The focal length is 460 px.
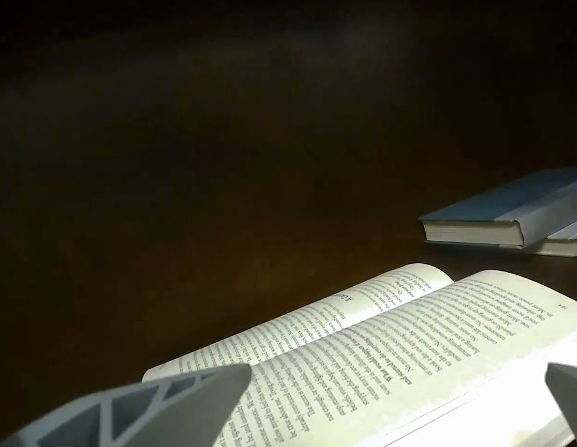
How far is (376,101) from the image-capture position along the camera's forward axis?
51.8cm

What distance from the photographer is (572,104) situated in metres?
0.58

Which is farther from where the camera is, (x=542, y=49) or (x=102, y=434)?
(x=542, y=49)

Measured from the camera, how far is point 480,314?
0.23m

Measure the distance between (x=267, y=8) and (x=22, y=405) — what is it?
436 millimetres

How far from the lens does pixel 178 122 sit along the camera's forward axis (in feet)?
1.46

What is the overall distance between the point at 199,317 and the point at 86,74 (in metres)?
0.24

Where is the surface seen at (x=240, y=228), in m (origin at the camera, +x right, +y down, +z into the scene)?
(-0.049, 0.005, 0.465)

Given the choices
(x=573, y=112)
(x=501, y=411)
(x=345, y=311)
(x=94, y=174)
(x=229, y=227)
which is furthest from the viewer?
(x=573, y=112)

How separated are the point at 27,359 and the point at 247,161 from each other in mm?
263

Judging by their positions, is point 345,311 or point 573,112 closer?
point 345,311

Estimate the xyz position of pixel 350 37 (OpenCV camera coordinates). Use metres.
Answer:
(0.064, -0.209, 0.506)

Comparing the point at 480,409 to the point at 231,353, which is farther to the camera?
the point at 231,353

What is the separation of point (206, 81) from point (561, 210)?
36.9 centimetres

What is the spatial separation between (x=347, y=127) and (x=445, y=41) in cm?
18.8

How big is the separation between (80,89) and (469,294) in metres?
0.37

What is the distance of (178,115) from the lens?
44.5 cm

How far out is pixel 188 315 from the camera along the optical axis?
44.7cm

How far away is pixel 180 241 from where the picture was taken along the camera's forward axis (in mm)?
446

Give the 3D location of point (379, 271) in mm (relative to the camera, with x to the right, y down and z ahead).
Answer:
(101, 56, 520)

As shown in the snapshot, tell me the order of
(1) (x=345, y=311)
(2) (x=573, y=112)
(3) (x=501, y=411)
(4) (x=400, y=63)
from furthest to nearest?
(2) (x=573, y=112) → (4) (x=400, y=63) → (1) (x=345, y=311) → (3) (x=501, y=411)

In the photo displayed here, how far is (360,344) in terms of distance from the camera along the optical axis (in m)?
0.24

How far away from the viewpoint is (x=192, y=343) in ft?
1.47
